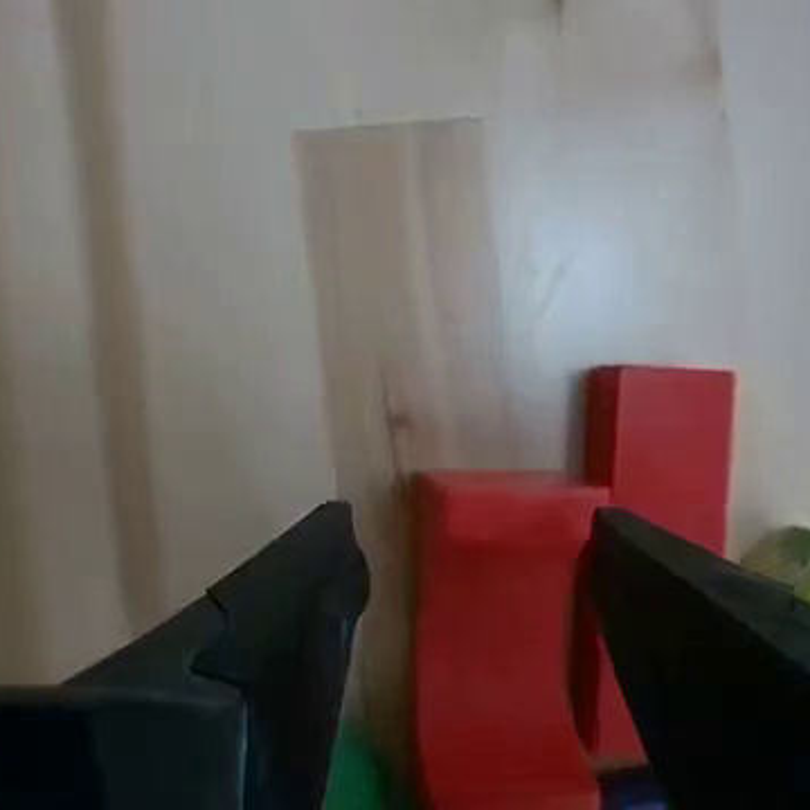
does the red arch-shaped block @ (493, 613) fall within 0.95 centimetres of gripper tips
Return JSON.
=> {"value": false}
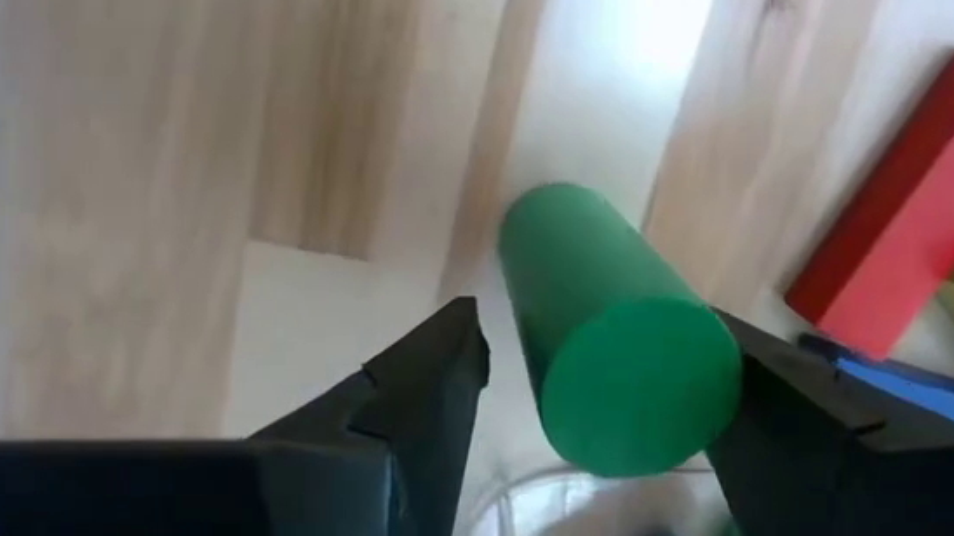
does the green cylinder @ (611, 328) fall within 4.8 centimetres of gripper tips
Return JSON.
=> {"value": true}
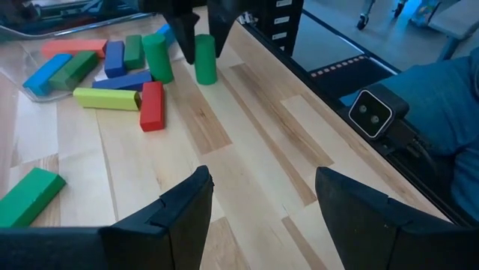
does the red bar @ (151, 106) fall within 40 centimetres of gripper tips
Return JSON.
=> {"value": true}
